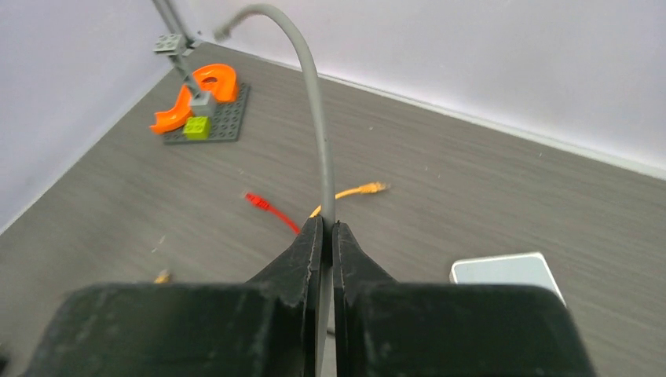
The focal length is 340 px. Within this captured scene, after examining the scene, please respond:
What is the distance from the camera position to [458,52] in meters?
0.46

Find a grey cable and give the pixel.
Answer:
[318,118]

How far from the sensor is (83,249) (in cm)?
47.8

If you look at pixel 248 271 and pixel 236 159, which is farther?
pixel 236 159

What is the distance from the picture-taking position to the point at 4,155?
53.5cm

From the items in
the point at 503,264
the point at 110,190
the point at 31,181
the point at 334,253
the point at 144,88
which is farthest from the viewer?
the point at 144,88

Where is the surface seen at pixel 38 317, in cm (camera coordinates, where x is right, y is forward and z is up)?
(-38.2, 43.3, -16.5)

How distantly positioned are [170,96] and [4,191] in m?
0.30

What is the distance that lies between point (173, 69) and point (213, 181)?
301 mm

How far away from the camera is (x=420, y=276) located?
1.334ft

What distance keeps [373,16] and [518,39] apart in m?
0.19

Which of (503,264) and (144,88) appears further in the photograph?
(144,88)

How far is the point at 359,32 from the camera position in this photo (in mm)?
511

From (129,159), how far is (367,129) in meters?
0.39

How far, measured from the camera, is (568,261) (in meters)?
0.40

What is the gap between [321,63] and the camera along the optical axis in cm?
60.1

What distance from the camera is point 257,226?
0.47 metres

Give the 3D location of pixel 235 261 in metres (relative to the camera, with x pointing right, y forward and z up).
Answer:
(-0.130, 0.443, -0.094)
